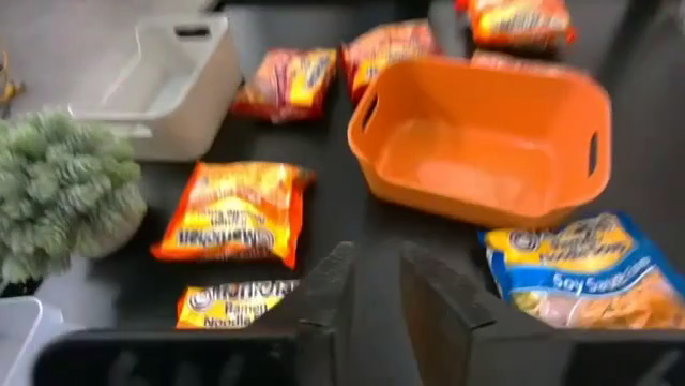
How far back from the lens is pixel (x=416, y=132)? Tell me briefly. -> The range from the camera to pixel (x=416, y=132) is 39.7 cm.
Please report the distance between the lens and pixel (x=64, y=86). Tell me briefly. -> From where the picture was taken, pixel (x=64, y=86) is about 56.8 cm away.
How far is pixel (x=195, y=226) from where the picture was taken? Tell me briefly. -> The distance from the camera to pixel (x=195, y=226) is 32.8 cm.
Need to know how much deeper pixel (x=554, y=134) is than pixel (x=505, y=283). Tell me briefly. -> Measured from the camera, pixel (x=554, y=134) sits behind pixel (x=505, y=283) by 7.5 cm.
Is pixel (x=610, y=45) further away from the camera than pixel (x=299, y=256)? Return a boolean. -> true
